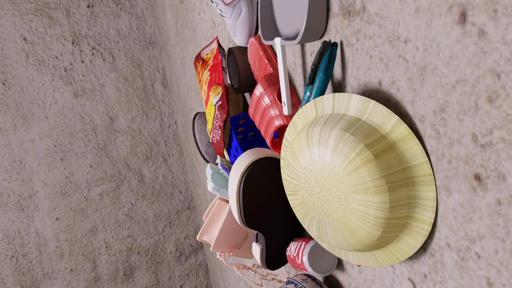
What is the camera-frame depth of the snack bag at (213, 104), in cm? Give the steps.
Edges: (212, 40), (223, 157)
Actual size across the view ≈ 22.3 cm
Size in pixels = √((223 - 212)² + (157 - 40)²) = 118 px
Focal length ≈ 370 px
Depth = focal length × actual size / size in pixels = 370 × 22.3 / 118 = 69.9 cm
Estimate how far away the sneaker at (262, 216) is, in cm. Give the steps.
Edges: (245, 151), (282, 267)
Actual size across the view ≈ 19.9 cm
Size in pixels = √((282 - 245)² + (267 - 151)²) = 122 px
Depth = focal length × actual size / size in pixels = 370 × 19.9 / 122 = 60.4 cm
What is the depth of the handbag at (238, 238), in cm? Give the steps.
Edges: (216, 196), (283, 283)
Actual size across the view ≈ 22.5 cm
Size in pixels = √((283 - 216)² + (283 - 196)²) = 110 px
Depth = focal length × actual size / size in pixels = 370 × 22.5 / 110 = 75.7 cm
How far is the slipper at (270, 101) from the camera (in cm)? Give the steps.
Edges: (256, 35), (279, 153)
Actual size across the view ≈ 19.2 cm
Size in pixels = √((279 - 256)² + (153 - 35)²) = 120 px
Depth = focal length × actual size / size in pixels = 370 × 19.2 / 120 = 59.2 cm
